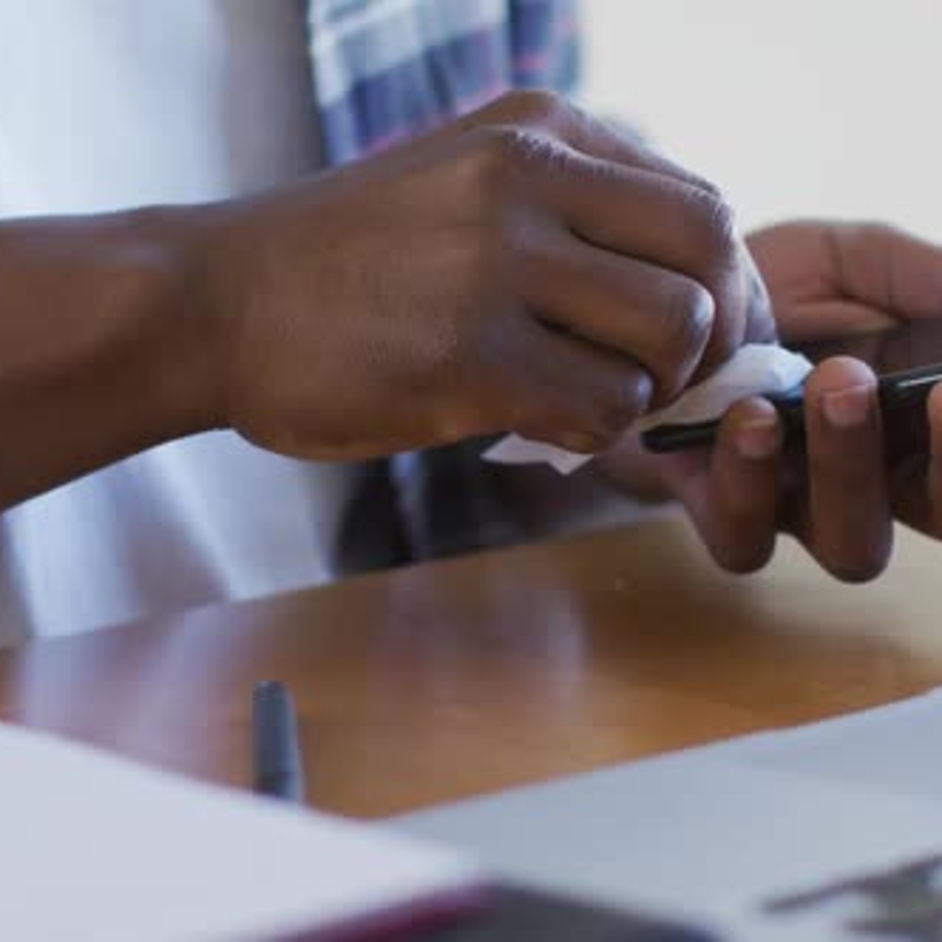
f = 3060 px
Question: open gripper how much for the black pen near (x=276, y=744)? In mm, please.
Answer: about 9 mm

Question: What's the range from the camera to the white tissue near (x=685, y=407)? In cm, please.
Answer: about 77.0 cm

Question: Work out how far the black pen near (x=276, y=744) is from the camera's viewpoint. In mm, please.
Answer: about 621 mm

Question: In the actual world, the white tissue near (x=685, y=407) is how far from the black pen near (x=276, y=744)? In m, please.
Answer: about 0.187 m

